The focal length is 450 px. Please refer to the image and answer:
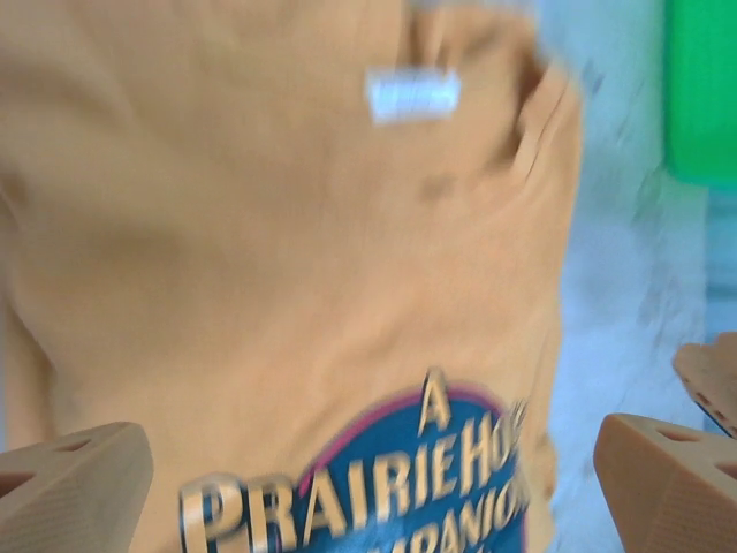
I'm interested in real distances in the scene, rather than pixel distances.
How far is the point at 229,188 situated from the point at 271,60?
5.3 centimetres

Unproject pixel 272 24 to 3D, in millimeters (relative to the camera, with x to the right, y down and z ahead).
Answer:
(-35, -96, 172)

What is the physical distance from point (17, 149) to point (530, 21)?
0.776ft

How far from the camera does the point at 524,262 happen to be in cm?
23.7

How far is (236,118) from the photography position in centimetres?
16.5

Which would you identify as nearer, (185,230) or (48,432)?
(48,432)

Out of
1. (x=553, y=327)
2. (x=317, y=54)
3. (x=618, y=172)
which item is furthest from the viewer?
(x=618, y=172)

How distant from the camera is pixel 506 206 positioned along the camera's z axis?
22.6 cm

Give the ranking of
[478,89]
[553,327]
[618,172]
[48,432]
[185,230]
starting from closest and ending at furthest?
[48,432] → [185,230] → [478,89] → [553,327] → [618,172]

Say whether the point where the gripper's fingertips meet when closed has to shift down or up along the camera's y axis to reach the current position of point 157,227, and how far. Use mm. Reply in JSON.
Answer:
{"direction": "up", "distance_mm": 49}

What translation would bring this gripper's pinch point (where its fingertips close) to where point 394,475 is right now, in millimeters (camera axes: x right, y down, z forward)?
(12, 48, 88)

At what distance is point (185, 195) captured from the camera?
154 mm

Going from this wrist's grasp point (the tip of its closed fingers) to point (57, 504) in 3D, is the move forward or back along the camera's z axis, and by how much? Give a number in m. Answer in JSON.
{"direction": "back", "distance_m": 0.025}

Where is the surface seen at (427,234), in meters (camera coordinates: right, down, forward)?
(0.028, -0.017, 0.198)

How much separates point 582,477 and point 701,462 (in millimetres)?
330

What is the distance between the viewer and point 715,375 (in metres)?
0.257

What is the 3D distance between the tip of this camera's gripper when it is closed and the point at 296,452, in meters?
0.086

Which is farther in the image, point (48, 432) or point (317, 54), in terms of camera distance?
point (317, 54)

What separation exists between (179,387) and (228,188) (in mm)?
72

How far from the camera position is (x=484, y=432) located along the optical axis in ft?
0.703

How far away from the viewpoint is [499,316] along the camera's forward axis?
0.736 feet

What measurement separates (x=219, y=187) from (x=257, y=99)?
0.038 m

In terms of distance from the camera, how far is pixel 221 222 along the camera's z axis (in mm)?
162

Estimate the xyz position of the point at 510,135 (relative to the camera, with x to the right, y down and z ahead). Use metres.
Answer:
(0.074, -0.069, 0.225)

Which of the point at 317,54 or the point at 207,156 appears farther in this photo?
the point at 317,54

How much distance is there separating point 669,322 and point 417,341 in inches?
16.06

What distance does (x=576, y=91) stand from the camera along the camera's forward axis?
236 millimetres
